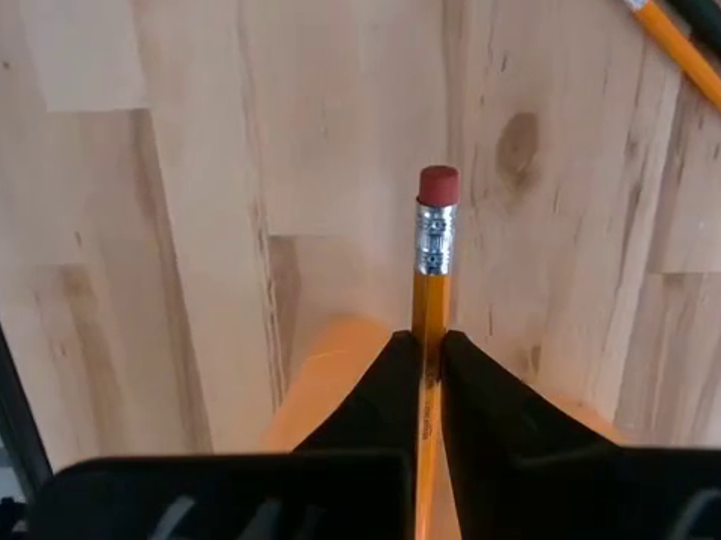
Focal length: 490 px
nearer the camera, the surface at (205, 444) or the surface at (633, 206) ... the surface at (633, 206)
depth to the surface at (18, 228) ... 0.232 m
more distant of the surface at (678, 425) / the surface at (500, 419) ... the surface at (678, 425)
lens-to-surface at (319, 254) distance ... 0.229 m
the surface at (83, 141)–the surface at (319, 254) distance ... 0.112 m
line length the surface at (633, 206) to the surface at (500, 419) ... 0.186 m
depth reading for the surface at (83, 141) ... 0.215 m
